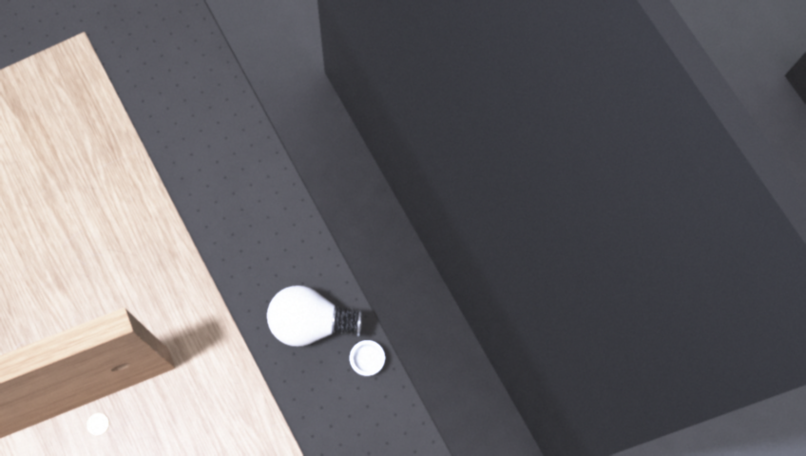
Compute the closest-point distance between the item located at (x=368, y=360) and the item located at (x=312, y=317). Approx. 0.007 meters.
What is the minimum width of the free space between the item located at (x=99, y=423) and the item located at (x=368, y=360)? Approx. 0.227 meters.
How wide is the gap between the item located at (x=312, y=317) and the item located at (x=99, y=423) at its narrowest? Approx. 0.169 meters.
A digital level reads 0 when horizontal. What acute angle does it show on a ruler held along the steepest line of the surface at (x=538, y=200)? Approx. 90 degrees.
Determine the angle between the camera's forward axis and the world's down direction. Approx. 18 degrees.
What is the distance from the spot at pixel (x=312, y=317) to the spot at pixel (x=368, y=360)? Approx. 0.075 meters.
